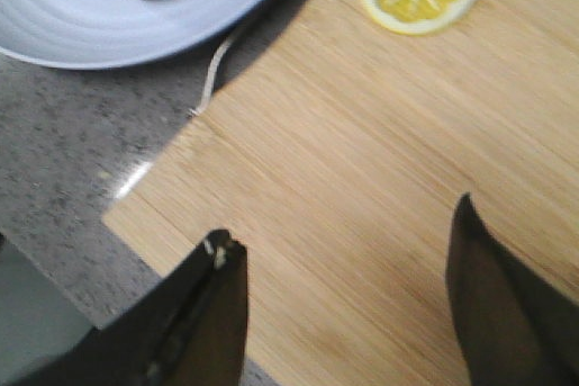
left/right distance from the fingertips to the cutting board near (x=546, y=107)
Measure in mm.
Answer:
96mm right
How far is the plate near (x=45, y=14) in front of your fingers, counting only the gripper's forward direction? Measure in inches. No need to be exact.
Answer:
Roughly 8in
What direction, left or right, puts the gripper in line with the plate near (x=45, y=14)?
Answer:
Left
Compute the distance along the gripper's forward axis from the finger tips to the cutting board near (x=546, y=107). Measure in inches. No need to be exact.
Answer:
Roughly 6in
